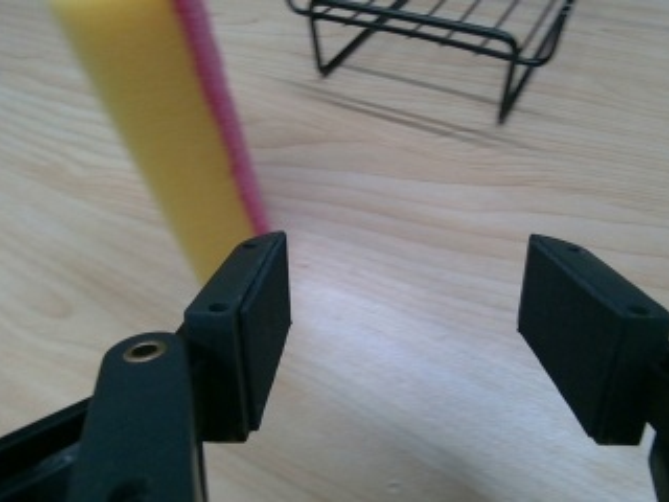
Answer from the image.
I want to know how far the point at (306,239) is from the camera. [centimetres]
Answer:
Roughly 19.0 cm.
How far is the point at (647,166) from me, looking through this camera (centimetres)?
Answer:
Roughly 19.7 cm.
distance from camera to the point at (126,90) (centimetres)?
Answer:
Roughly 11.3 cm.
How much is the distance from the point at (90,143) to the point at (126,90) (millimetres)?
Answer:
Roughly 156 mm.
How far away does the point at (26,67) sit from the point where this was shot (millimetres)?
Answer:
Roughly 305 mm.
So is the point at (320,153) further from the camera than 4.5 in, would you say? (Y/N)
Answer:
Y.
